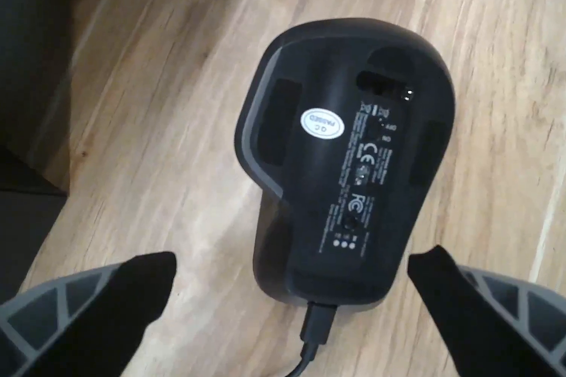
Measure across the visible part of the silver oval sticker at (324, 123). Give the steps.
Physical span: about 1.6 cm
Edge pixels: (301, 117), (343, 129)
Span in the image = sqrt((343 - 301)^2 + (129 - 117)^2) = 44 px
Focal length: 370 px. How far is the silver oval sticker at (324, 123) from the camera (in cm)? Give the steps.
Distance from the camera = focal length * physical span / span in the image = 370 * 1.6 / 44 = 13.5 cm
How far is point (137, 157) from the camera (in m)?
0.182
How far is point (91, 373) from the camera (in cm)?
7.2
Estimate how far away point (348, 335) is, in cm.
16.4
